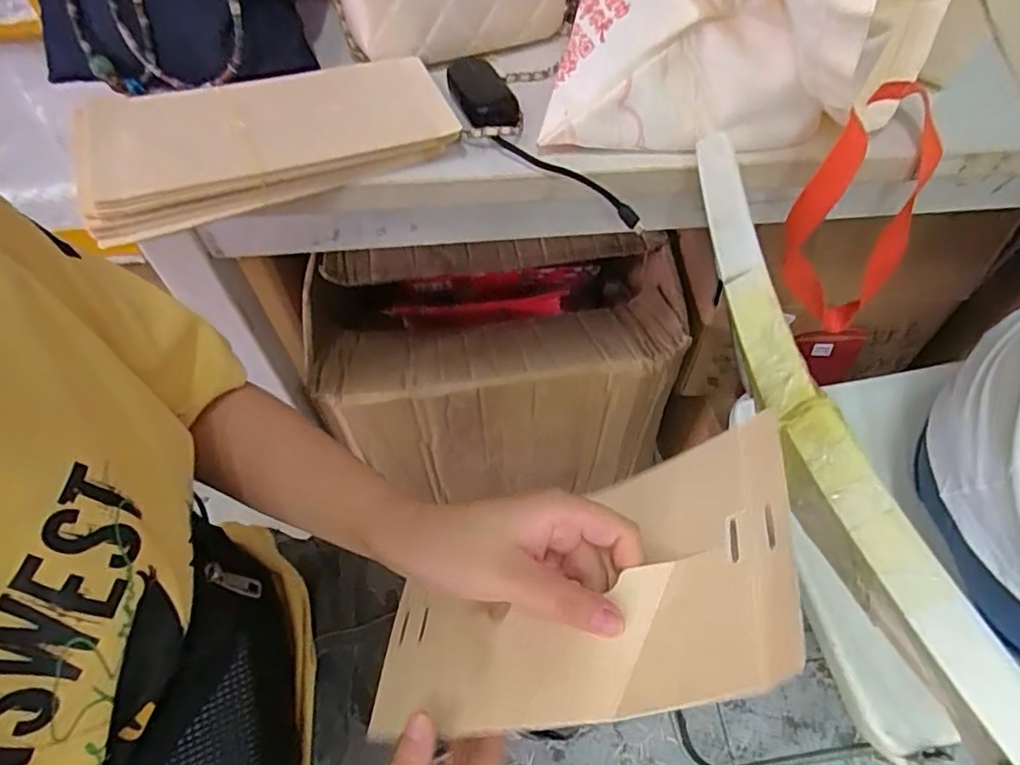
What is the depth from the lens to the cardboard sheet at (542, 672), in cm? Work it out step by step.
Opposite edges: (383, 661), (798, 583)
Actual size parallel to the image plane ≈ 21.6 cm
Size in pixels = √((798 − 383)² + (661 − 583)²) = 422 px
Focal length ≈ 590 px
Depth = focal length × actual size / size in pixels = 590 × 21.6 / 422 = 30.2 cm
